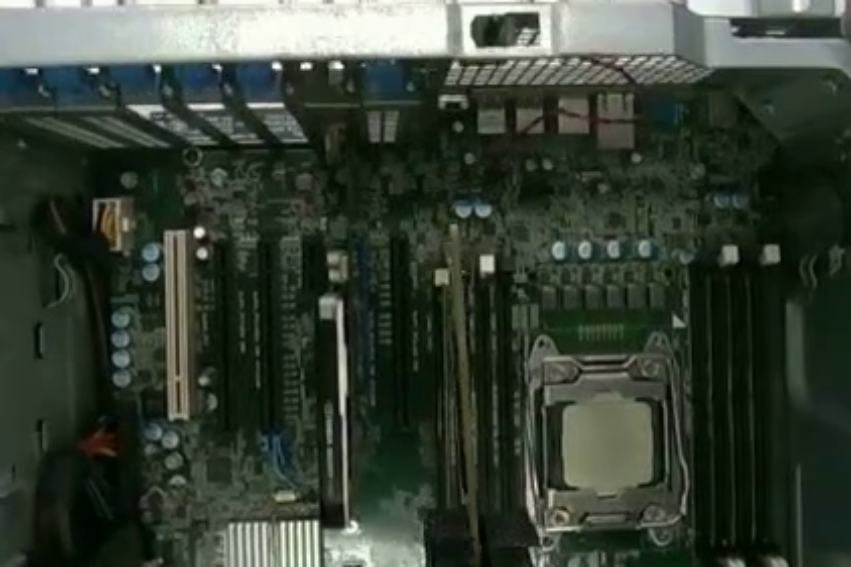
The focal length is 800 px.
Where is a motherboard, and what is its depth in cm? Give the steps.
Location: (495, 309)
Edge pixels: (115, 393), (755, 348)
Apparent size = sqrt((755 - 115)^2 + (393 - 348)^2) = 642 px
True size: about 30.5 cm
Depth = focal length * true size / apparent size = 800 * 30.5 / 642 = 38.0 cm
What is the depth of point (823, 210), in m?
0.35
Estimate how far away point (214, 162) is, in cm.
37.7
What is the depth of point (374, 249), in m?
0.38
